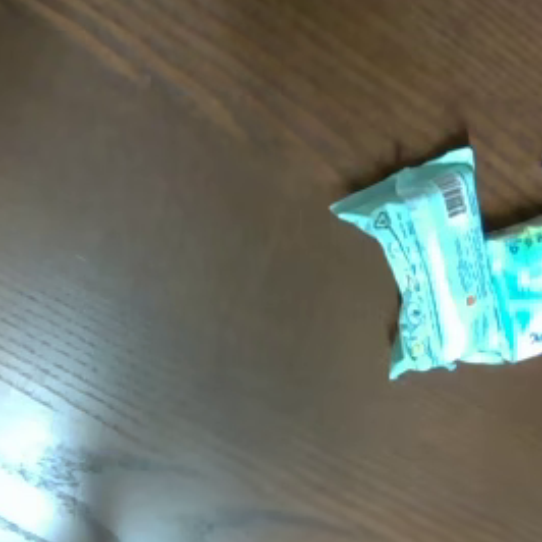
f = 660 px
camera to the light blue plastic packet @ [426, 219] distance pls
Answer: That's 347 millimeters.
